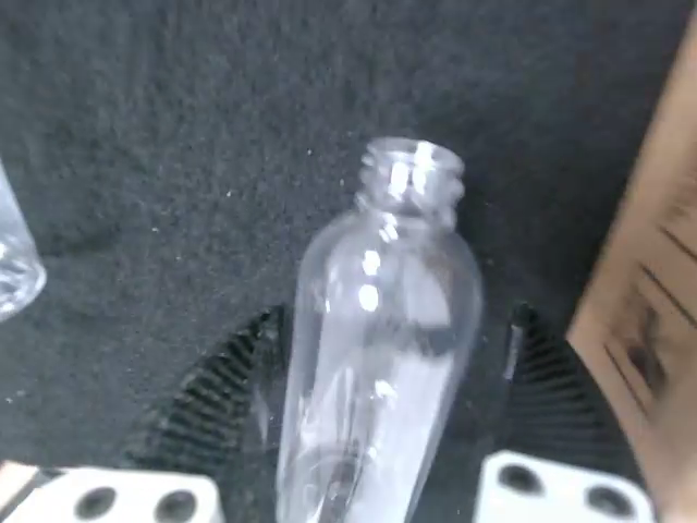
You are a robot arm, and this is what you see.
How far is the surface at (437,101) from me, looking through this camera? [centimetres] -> 10.5 centimetres
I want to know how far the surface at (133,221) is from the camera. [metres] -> 0.126 metres
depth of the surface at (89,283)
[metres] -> 0.138 metres
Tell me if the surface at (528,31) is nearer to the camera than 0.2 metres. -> yes
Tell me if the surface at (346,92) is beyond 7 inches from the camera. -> no
